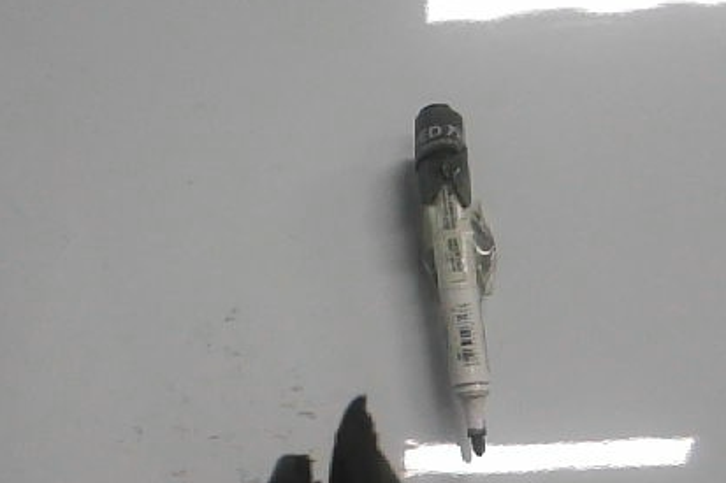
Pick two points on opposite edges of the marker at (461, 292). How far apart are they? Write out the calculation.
Actual size ≈ 13.3 cm
Endpoints: (447, 106), (474, 451)
Size in pixels = √((474 − 447)² + (451 − 106)²) = 346 px
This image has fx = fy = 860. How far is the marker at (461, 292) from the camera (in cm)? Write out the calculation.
Depth = focal length × actual size ÷ size in pixels = 860 × 13.3 ÷ 346 = 33.1 cm
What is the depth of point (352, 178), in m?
0.359
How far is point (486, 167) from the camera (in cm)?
35.9
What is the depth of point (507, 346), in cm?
34.5
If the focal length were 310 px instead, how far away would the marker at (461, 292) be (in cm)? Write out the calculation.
Depth = focal length × actual size ÷ size in pixels = 310 × 13.3 ÷ 346 = 11.9 cm
